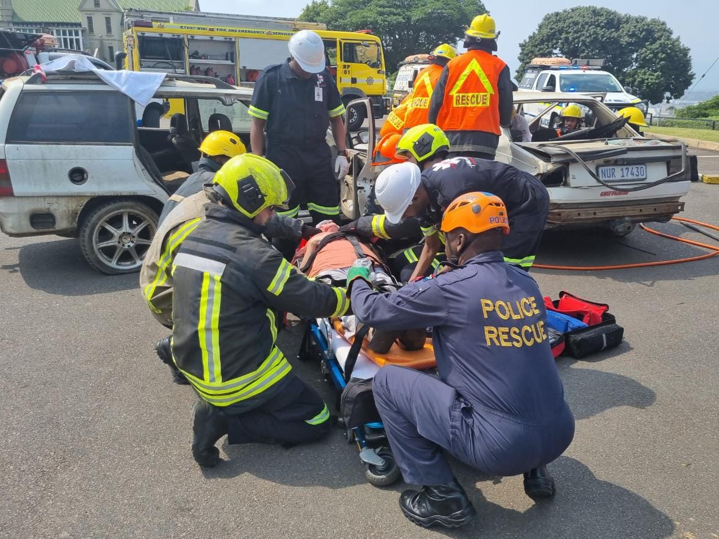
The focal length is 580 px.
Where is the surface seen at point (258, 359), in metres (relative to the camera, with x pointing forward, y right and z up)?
(2.91, -0.50, -0.45)

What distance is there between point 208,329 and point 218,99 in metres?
3.83

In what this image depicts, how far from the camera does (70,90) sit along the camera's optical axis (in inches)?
203

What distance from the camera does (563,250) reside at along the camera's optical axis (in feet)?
21.3

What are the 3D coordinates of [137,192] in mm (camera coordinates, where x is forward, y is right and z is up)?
(5389, -2057, 716)

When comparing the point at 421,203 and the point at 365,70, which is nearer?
the point at 421,203

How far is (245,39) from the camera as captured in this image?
16347mm

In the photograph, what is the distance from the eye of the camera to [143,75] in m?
5.56

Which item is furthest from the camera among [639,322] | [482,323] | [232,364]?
[639,322]

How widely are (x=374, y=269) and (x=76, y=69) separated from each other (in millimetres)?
3481

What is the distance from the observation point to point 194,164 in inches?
188

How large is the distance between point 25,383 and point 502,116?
4.44 m

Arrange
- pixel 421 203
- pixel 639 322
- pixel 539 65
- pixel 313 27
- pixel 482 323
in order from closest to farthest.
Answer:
pixel 482 323 → pixel 421 203 → pixel 639 322 → pixel 313 27 → pixel 539 65

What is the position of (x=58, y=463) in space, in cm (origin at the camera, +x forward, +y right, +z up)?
(295, -153, -99)

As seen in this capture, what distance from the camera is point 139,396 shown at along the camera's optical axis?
357cm

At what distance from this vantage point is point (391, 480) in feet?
9.18

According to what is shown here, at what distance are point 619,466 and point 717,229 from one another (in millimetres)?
5259

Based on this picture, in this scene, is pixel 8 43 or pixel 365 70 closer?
pixel 8 43

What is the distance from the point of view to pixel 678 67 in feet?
107

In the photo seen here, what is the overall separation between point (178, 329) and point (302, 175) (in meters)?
2.55

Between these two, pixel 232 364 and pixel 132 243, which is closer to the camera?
pixel 232 364

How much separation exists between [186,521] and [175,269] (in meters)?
1.18

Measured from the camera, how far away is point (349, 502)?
2.70 m
